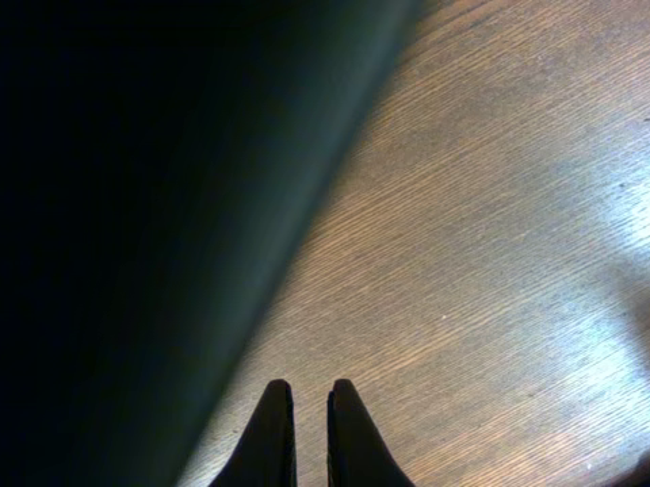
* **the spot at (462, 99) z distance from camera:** 0.277 m.
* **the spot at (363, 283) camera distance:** 0.289 m.
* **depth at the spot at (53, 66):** 0.258 m.
